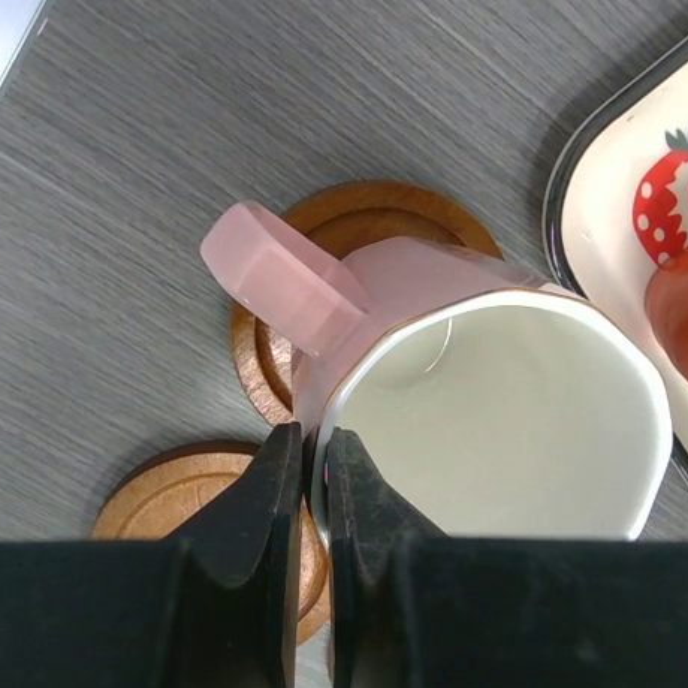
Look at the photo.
* **gripper advance to level with the orange coaster at pixel (361,213):** 10.6 cm
* **the orange coaster at pixel (361,213) left or right of hand:** Right
